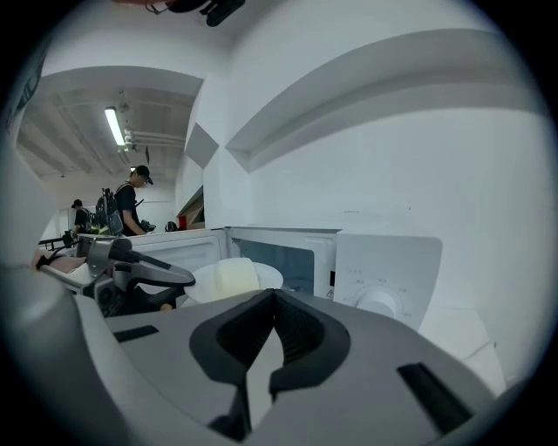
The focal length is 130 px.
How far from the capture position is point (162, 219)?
4.250 m

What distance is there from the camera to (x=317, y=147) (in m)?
0.458

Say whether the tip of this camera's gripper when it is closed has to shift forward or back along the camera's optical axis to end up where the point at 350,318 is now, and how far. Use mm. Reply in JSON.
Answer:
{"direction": "back", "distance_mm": 47}

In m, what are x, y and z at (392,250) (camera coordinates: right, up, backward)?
(0.093, -0.023, -0.086)

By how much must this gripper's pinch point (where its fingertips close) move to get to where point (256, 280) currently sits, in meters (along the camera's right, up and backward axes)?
(-0.024, -0.030, -0.069)

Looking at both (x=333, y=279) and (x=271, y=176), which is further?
(x=271, y=176)

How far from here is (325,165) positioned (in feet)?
1.466

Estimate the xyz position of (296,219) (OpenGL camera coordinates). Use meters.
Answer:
(0.080, 0.015, -0.565)

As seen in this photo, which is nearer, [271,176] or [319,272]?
[319,272]

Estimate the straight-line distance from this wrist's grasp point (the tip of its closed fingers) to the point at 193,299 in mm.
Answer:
107

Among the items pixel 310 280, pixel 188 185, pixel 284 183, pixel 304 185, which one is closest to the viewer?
pixel 310 280

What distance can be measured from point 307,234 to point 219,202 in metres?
0.658

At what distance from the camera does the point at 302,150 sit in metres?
0.508

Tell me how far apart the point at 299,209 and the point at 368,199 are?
270 millimetres

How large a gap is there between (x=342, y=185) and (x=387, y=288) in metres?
0.393

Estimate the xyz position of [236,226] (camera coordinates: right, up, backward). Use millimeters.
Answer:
(-110, -9, -339)

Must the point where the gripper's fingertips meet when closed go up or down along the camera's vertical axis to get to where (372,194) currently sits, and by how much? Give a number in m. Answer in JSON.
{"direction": "up", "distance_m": 0.138}

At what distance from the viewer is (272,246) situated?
51.8 cm

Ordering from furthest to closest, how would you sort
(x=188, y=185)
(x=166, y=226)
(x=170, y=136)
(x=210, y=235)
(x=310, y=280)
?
1. (x=166, y=226)
2. (x=170, y=136)
3. (x=188, y=185)
4. (x=310, y=280)
5. (x=210, y=235)

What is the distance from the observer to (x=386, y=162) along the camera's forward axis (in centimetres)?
30.2

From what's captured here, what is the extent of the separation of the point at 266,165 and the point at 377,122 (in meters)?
0.538

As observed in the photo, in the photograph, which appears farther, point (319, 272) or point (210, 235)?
point (210, 235)

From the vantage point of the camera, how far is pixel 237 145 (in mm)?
706

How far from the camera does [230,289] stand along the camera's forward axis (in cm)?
15.9

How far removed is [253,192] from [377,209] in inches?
25.62

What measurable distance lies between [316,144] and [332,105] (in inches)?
6.70

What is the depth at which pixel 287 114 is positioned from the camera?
48.1cm
